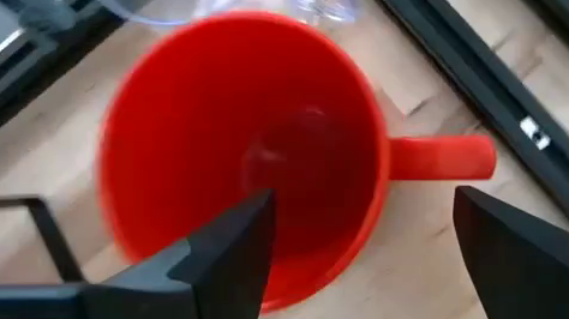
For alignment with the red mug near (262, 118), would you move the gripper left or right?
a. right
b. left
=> b
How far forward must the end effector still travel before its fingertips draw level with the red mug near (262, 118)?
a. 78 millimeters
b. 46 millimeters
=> a
